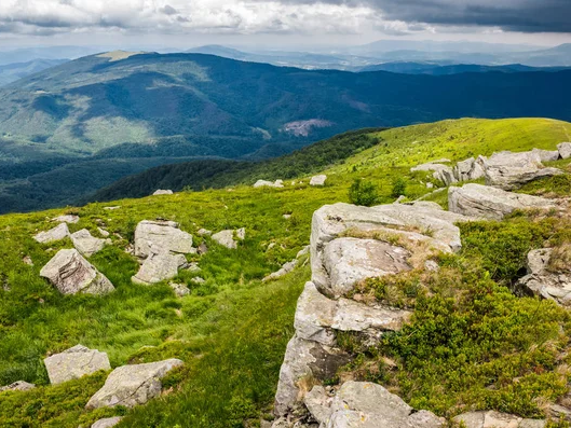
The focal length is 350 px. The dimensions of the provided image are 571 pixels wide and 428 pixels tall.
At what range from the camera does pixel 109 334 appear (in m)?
18.2

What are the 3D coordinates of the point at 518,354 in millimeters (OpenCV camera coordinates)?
(5807, 3505, 8965)

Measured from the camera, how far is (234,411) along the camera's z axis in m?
10.1

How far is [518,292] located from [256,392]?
29.9ft

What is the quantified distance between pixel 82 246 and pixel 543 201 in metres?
29.2

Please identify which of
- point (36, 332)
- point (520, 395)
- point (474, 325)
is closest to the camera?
point (520, 395)

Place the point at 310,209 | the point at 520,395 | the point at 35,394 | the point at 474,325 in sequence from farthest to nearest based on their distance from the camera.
the point at 310,209 → the point at 35,394 → the point at 474,325 → the point at 520,395

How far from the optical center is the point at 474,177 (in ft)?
124

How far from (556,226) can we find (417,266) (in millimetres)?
7828

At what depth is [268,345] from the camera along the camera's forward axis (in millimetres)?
12835

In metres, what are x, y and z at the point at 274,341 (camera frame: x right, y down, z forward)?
(-0.41, 4.73, 13.00)

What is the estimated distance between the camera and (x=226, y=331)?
1631 centimetres

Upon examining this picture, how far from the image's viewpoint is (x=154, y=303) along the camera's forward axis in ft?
68.4

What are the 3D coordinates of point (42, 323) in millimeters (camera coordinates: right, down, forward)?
(-12855, 5829, 18091)

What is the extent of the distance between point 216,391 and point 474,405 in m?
7.32

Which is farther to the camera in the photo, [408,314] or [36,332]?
[36,332]

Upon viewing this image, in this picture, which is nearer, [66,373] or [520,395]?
[520,395]

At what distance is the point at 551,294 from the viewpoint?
430 inches

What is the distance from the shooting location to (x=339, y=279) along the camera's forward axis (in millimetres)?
11272

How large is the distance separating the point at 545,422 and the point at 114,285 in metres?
22.3

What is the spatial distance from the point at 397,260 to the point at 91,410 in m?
11.7

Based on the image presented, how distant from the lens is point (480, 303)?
10.5 meters

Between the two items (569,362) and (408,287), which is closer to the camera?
(569,362)
